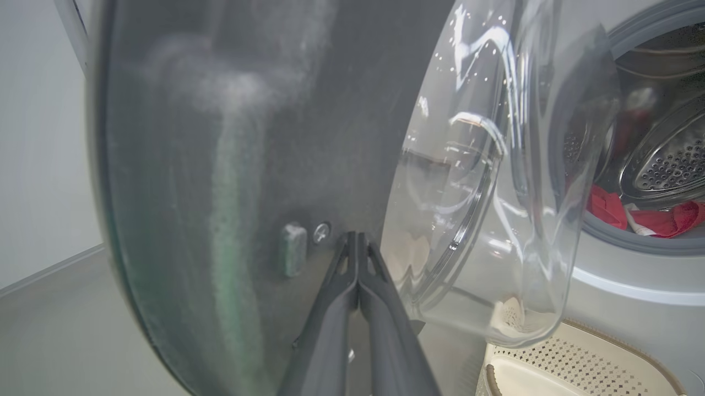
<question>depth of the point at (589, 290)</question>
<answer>40.1cm</answer>
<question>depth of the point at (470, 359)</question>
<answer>52.7cm</answer>
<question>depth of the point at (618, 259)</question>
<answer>38.0cm</answer>
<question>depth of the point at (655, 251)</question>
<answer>35.9cm</answer>
